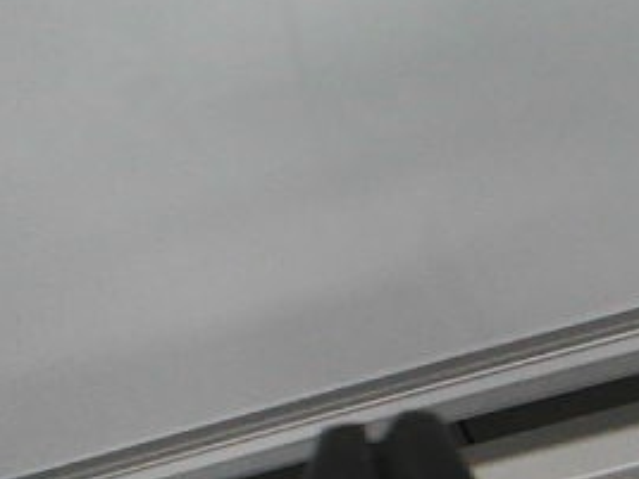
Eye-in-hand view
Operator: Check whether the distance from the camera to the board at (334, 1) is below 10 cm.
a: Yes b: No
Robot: b
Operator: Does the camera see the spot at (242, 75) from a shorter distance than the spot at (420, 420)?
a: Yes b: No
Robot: b
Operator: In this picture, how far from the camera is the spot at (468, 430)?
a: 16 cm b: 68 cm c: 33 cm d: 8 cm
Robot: c
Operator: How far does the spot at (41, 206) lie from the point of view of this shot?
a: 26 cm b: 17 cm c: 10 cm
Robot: a
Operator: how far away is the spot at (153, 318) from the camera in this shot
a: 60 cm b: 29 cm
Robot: b
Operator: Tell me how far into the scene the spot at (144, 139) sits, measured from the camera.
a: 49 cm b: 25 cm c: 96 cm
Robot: b
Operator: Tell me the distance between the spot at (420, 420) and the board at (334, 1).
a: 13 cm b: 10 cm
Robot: a
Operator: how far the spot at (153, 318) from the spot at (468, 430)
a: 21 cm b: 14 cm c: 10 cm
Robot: c
